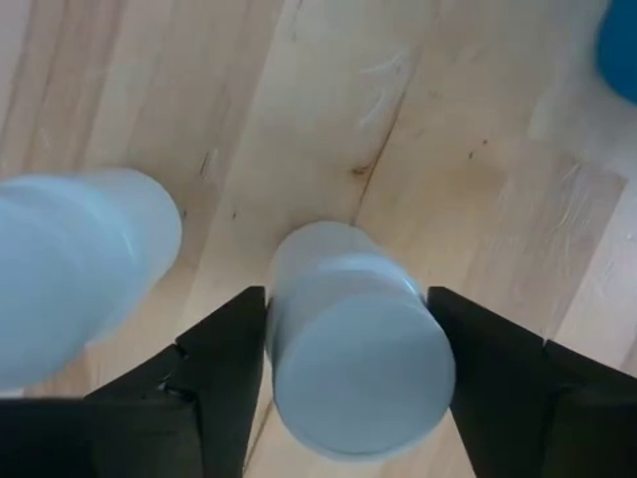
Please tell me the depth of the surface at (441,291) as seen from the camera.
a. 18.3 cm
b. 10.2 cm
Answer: b
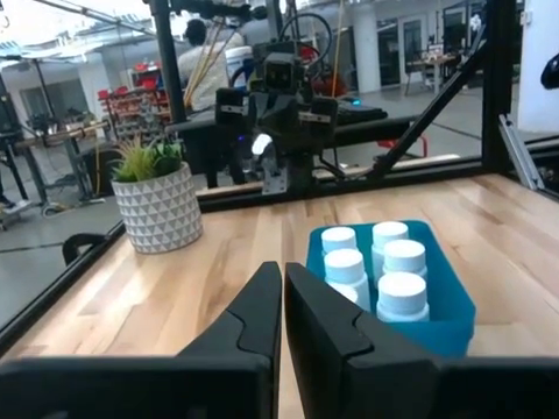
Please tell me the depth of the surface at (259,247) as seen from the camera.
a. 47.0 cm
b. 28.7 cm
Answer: a
